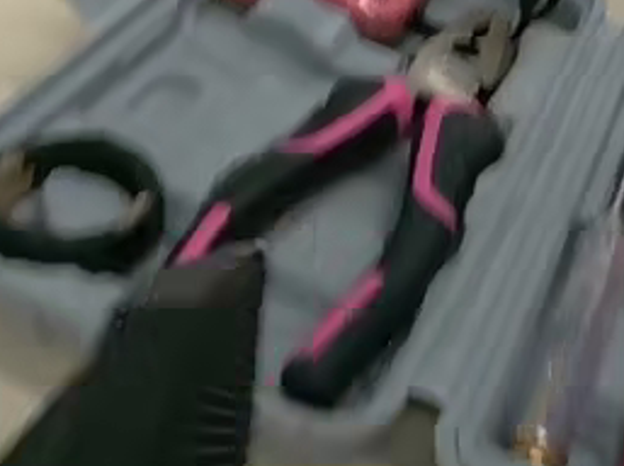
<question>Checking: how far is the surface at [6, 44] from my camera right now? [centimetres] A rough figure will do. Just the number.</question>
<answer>30</answer>
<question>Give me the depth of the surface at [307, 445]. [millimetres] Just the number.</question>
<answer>188</answer>
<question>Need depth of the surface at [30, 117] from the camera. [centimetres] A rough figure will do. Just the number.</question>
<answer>24</answer>
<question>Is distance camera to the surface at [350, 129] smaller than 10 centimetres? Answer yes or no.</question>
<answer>No.</answer>
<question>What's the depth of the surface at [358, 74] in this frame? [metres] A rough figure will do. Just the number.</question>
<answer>0.27</answer>
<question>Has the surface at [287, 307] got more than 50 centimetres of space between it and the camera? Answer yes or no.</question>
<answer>No.</answer>
